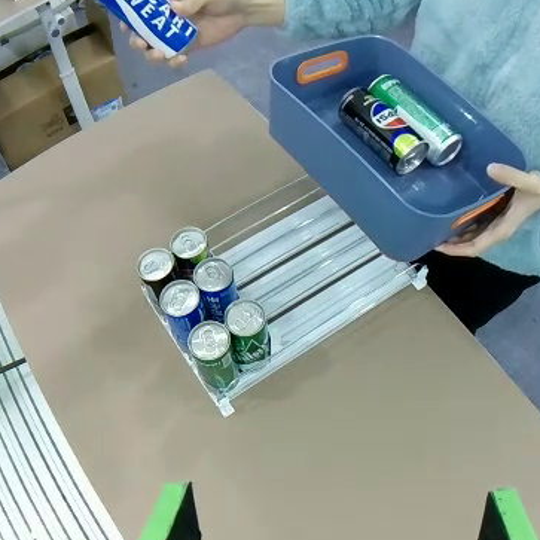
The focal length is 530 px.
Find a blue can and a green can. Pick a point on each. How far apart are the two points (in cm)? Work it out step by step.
Blue can: pixel (214, 280), depth ≈ 66.8 cm
Green can: pixel (210, 351), depth ≈ 63.0 cm
Gap in the image plane ≈ 9.1 cm
Depth gap = 66.8 − 63.0 = 3.8 cm
Straight-line distance = √(gap in the image plane² + depth gap²) = √(9.1² + 3.8²) = 9.9 cm
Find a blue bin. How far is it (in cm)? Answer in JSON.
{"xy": [409, 213], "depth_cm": 50.0}
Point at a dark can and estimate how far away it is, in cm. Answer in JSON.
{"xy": [372, 119], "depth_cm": 58.3}
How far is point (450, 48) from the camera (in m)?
0.645
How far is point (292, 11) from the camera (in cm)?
61.6
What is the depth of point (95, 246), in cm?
84.3
